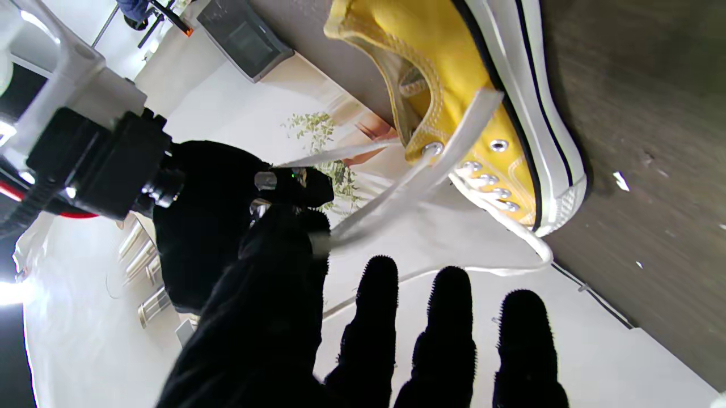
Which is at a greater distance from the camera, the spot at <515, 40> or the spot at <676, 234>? The spot at <676, 234>.
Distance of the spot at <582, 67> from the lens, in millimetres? ~127 mm.
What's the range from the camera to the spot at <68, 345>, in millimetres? ~669 mm.
